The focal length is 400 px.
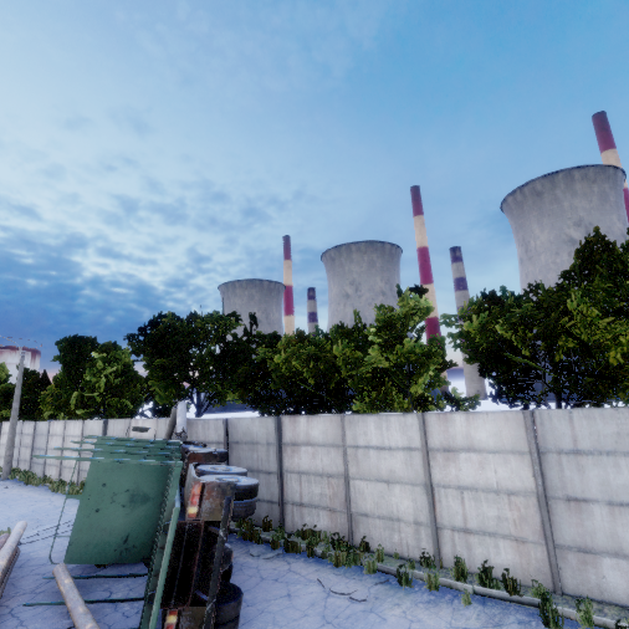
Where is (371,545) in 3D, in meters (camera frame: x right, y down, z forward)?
(1.67, 6.54, 11.80)

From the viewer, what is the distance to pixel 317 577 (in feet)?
34.7

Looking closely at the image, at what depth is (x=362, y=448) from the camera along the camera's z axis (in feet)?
40.2

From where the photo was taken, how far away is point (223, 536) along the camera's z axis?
8.01m

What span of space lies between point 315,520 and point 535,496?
6912 millimetres

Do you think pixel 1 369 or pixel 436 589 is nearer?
pixel 436 589

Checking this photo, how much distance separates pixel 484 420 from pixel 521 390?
4492 millimetres

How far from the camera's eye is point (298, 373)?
15629 mm

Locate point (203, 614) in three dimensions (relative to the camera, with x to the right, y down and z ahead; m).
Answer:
(-2.01, 5.51, 7.97)

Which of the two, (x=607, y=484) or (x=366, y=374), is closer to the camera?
(x=607, y=484)

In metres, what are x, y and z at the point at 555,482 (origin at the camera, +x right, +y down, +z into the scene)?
(5.46, 3.79, 8.95)

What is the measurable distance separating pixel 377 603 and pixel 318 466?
184 inches

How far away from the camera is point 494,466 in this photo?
9714mm

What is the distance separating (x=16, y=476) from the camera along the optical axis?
30.4 m

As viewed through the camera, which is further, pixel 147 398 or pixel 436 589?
pixel 147 398

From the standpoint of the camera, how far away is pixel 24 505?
21.7 m

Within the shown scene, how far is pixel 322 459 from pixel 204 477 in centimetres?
515

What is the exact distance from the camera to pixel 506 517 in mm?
9443

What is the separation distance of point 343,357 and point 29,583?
35.5 feet

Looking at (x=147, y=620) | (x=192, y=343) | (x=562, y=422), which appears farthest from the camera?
(x=192, y=343)

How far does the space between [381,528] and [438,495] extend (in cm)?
214

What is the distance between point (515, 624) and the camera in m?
7.79

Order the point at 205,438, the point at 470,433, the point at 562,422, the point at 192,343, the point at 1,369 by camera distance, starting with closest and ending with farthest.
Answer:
1. the point at 562,422
2. the point at 470,433
3. the point at 205,438
4. the point at 192,343
5. the point at 1,369
